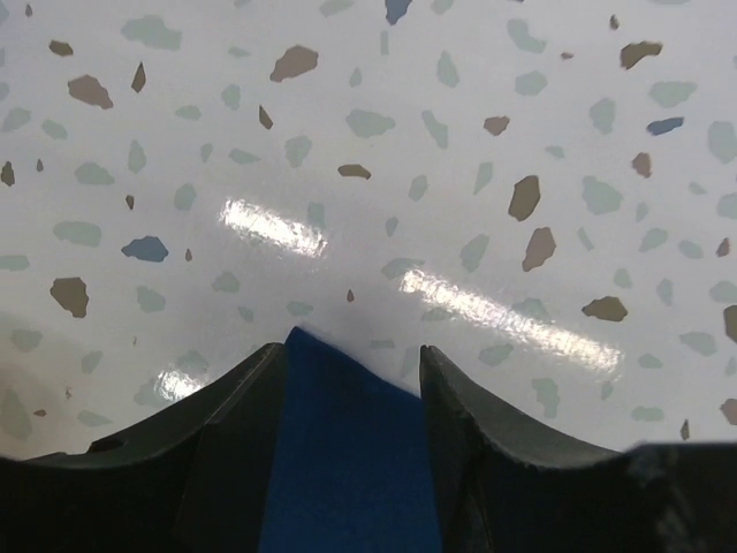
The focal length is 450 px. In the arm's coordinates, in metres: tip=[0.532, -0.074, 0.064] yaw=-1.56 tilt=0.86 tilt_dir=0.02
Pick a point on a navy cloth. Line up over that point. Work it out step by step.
Navy cloth: pixel (351, 483)
Where the gripper would land: (356, 338)
Offset right in the picture ≈ -0.002 m
Offset up in the picture ≈ -0.063 m
Picture right, in the arm's axes = (cos(yaw), sin(yaw)) = (cos(-1.56), sin(-1.56)) = (0.011, -1.000)
Picture up, in the arm's axes = (-sin(yaw), cos(yaw)) = (1.000, 0.011)
Move = offset right × picture right + offset up × picture up = -0.002 × (0.011, -1.000) + (-0.063) × (1.000, 0.011) = (-0.063, 0.001) m
New position = tip + move = (0.532, -0.074) + (-0.063, 0.001) = (0.469, -0.073) m
Length of the move = √((-0.063)² + 0.001²) = 0.063 m
Lined up before the move (within 0.02 m)? 0.063 ≥ 0.02, so no
